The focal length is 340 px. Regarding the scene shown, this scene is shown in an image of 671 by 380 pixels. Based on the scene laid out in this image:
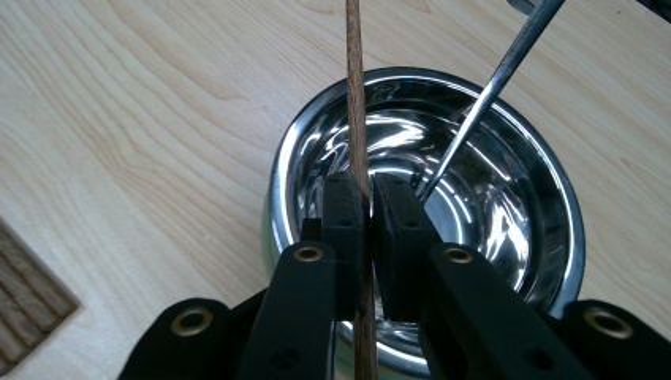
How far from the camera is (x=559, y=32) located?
0.280 metres

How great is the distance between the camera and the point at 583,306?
0.061 meters

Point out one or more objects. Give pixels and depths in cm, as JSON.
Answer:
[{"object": "shiny metal bowl", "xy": [489, 206], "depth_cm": 18.2}, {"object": "thin brown wooden stick", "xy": [353, 87], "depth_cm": 12.1}, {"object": "slim metal rod", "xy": [507, 72], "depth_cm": 16.6}]

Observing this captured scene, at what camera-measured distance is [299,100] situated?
216 mm

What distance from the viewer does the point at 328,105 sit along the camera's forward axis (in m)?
0.156

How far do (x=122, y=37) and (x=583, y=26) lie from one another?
0.353 metres

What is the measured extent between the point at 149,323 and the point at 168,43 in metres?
0.168

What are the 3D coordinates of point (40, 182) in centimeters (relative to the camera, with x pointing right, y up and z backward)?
(-15.0, 0.4, -17.4)

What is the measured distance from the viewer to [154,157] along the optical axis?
188 millimetres

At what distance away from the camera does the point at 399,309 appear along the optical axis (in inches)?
3.18

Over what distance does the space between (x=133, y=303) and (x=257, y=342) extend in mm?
140

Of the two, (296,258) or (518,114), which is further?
(518,114)

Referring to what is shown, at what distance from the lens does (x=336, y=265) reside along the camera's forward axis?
0.234ft

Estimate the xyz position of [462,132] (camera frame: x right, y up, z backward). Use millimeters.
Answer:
(65, 30, -173)

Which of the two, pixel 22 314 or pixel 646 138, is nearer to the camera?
pixel 22 314

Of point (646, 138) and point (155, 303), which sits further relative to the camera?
point (646, 138)

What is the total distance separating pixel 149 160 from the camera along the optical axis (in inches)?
7.35

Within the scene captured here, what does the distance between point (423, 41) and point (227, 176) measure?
0.173 meters
